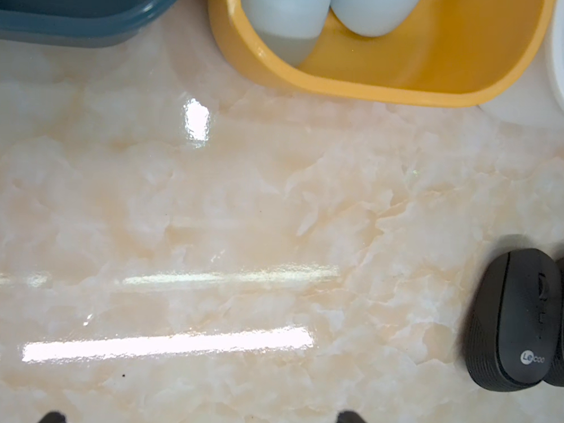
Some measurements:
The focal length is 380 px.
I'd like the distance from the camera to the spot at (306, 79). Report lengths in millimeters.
162

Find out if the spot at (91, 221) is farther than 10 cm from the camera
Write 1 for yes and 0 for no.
1

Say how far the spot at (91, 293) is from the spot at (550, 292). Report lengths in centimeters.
30.5

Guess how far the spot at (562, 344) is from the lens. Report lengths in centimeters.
31.3

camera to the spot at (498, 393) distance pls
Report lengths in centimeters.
33.1

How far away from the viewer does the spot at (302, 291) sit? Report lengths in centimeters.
25.0

